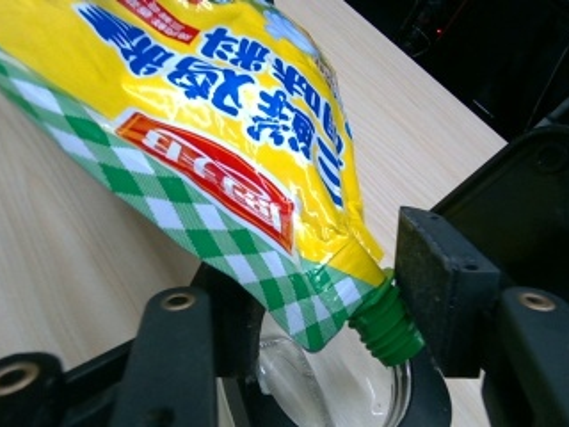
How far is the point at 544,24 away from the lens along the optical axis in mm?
1445

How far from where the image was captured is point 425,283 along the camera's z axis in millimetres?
83

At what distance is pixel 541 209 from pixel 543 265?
0.062ft

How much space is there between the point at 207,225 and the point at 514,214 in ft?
0.365

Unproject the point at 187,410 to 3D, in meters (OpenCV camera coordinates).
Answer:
(-0.012, 0.024, 0.048)

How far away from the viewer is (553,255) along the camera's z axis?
0.400 feet

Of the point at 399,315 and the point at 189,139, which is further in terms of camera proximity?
the point at 399,315

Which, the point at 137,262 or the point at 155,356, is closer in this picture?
the point at 155,356

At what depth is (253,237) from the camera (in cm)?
7.7

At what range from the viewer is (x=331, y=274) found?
84 mm

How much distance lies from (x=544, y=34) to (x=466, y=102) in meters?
0.373

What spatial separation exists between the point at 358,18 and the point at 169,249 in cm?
52.8

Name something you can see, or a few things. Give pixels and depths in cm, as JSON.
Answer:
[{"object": "pouch", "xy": [216, 114], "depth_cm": 7.9}]

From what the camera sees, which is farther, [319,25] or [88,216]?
[319,25]

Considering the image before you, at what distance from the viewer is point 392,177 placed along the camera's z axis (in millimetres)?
357

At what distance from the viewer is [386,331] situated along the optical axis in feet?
0.312

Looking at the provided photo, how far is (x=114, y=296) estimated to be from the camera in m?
0.197

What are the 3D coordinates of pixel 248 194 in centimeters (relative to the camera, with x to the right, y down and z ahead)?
(-0.7, -0.4, 7.7)
